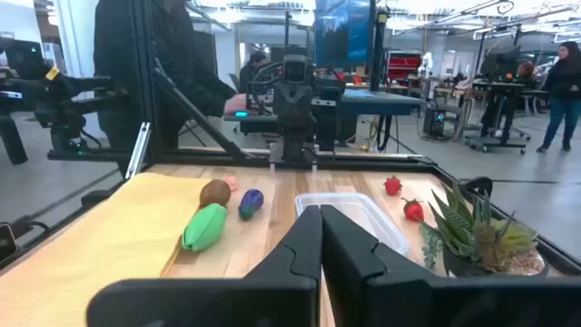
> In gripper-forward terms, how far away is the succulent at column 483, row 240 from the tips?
The succulent at column 483, row 240 is 6 inches ahead.
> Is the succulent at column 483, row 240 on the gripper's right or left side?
Pretty sure it's right.
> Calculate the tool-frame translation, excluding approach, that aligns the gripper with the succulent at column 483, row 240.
The gripper should go 7 inches right and 5 inches down.
